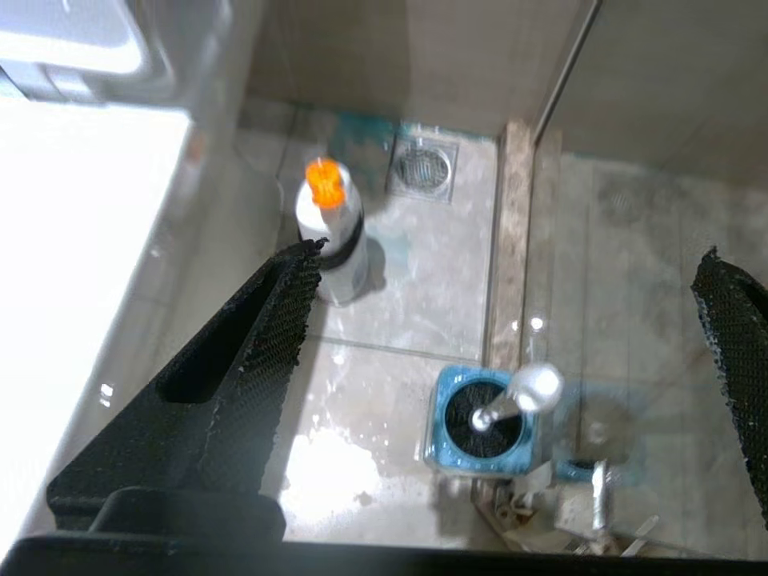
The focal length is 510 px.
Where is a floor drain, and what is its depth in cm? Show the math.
Pixel: (426, 157)
Endpoints: (392, 163), (453, 173)
Apparent size = √((453 - 392)² + (173 - 163)²) = 62 px
Physical size ≈ 9.6 cm
Distance = focal length · physical size / apparent size = 510 · 9.6 / 62 = 79.0 cm
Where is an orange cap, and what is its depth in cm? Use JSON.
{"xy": [322, 169], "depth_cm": 48.2}
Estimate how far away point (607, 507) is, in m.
0.34
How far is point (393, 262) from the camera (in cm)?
74.1
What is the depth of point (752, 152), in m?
0.74
